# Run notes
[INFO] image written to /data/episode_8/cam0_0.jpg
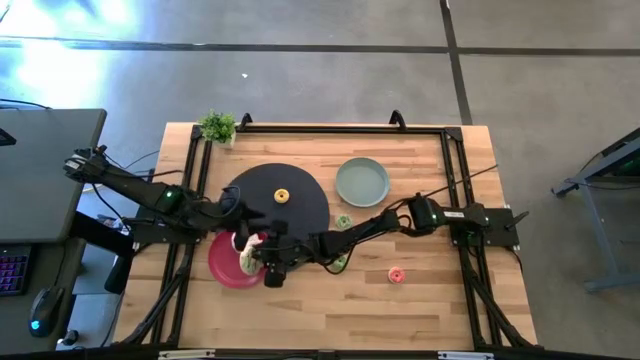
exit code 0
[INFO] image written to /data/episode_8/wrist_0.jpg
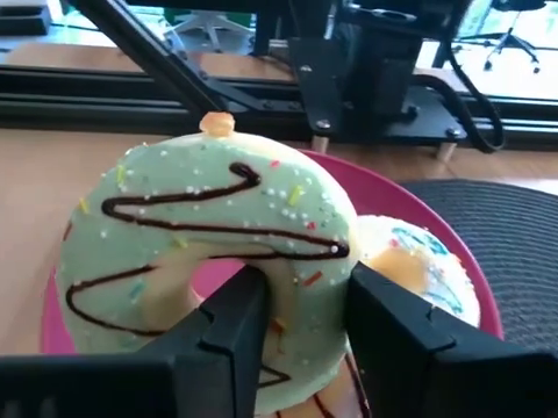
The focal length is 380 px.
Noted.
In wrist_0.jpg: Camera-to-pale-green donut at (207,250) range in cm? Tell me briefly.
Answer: The pale-green donut at (207,250) is at a depth of 9.3cm.
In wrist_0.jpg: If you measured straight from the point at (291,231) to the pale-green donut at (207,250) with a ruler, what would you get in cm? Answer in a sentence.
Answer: As the crow flies, the point at (291,231) to the pale-green donut at (207,250) is 2.1cm.
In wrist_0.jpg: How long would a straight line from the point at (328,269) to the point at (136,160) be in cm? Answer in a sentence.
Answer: The point at (136,160) lies at a distance from the point at (328,269) of about 5.5cm.
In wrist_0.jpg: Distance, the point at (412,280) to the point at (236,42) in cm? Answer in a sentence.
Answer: The distance separating the point at (412,280) and the point at (236,42) is roughly 232.6cm.
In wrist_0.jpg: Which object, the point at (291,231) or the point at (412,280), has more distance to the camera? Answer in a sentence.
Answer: Comparing the point at (291,231) with the point at (412,280), the object at greater depth is the point at (412,280).
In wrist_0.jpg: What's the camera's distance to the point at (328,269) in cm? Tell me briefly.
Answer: From the lens, the point at (328,269) is about 9.3cm away.
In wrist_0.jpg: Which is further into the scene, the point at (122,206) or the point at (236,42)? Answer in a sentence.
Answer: Given the point at (122,206) and the point at (236,42), the farther one from the lens is the point at (236,42).
